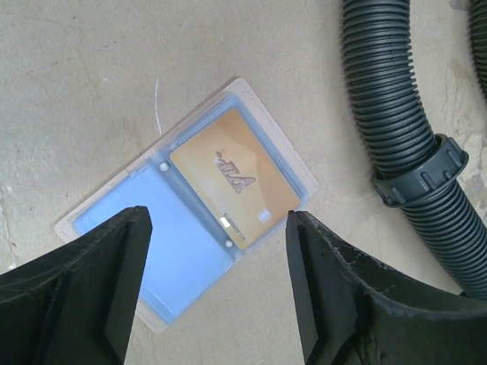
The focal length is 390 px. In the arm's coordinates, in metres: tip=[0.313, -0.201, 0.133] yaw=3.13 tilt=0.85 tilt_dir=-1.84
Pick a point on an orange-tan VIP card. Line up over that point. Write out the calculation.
Orange-tan VIP card: at (222, 160)
Where the gripper would land: (174, 183)
Offset right in the image ≈ 0.031 m
Offset up in the image ≈ 0.016 m
Image right, in the arm's axes = (cos(yaw), sin(yaw)) = (cos(3.13), sin(3.13)) = (-1.000, 0.012)
Image up, in the arm's axes = (-sin(yaw), cos(yaw)) = (-0.012, -1.000)
Move = offset right × image right + offset up × image up = 0.031 × (-1.000, 0.012) + 0.016 × (-0.012, -1.000) = (-0.031, -0.016) m
Target = tip + move = (0.313, -0.201) + (-0.031, -0.016) = (0.282, -0.217) m
Length of the move = √((-0.031)² + (-0.016)²) = 0.035 m
Lined up already (within 0.02 m)? 0.035 ≥ 0.02, so no
